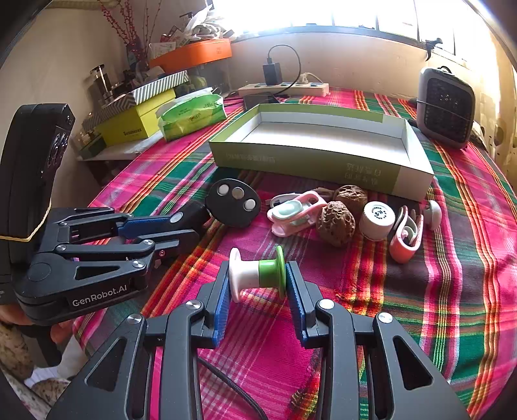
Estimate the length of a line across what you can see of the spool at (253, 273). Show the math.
True size ~ 3.0 cm
Endpoints: (229, 275), (285, 271)
Apparent size = sqrt((285 - 229)**2 + (275 - 271)**2) = 56 px
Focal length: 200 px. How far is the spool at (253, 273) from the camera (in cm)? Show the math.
Depth = focal length * true size / apparent size = 200 * 3.0 / 56 = 10.7 cm
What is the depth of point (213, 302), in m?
0.080
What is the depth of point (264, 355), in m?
0.096
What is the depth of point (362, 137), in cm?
23.9
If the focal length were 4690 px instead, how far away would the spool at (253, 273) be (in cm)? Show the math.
Depth = focal length * true size / apparent size = 4690 * 3.0 / 56 = 251.2 cm
